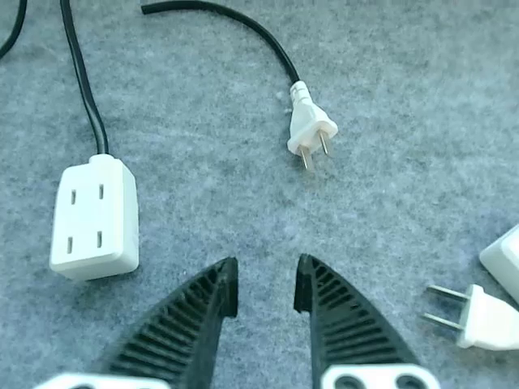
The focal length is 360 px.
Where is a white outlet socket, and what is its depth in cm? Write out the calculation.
Position in the image: (93, 217)
Endpoints: (94, 156), (94, 278)
Size in pixels = 278 - 156 = 122 px
Physical size: about 5.5 cm
Depth = focal length * physical size / size in pixels = 360 * 5.5 / 122 = 16.2 cm
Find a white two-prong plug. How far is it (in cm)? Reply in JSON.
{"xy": [310, 129], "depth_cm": 17.1}
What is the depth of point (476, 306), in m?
0.14
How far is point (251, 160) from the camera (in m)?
0.18
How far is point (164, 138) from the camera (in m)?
0.19
